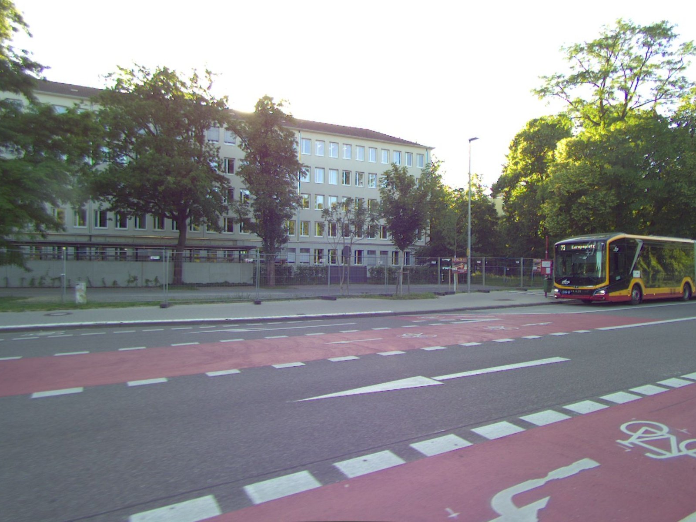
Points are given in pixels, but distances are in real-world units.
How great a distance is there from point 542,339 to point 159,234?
44.2 metres

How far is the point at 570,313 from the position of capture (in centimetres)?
1410

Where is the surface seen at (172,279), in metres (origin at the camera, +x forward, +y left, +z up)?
(36.04, 14.75, -1.45)

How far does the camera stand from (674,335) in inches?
365

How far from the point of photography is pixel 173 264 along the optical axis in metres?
36.3

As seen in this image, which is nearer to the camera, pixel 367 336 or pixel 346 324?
pixel 367 336

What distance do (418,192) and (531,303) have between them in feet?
23.5

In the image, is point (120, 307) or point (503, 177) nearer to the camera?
point (120, 307)

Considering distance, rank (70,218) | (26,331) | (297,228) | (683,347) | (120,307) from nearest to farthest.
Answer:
(683,347) → (26,331) → (120,307) → (70,218) → (297,228)

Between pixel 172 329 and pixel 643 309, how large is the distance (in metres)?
16.0

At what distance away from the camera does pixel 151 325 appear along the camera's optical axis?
1159cm

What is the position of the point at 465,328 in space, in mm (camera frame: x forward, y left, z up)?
(10602, -2904, -1599)

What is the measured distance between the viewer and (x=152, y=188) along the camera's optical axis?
107 feet

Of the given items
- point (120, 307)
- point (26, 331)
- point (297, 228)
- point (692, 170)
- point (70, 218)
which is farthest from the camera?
point (297, 228)

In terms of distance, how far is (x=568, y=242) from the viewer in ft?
66.3

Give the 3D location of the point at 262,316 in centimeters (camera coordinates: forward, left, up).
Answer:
(1370, 274, -171)

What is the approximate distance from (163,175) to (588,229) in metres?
33.6

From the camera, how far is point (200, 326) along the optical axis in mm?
11222

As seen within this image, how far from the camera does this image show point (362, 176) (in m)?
55.1

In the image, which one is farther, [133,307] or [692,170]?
[692,170]

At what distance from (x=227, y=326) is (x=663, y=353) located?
940cm

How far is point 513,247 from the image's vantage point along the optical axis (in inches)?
1947

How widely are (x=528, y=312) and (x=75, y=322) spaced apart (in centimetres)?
1401
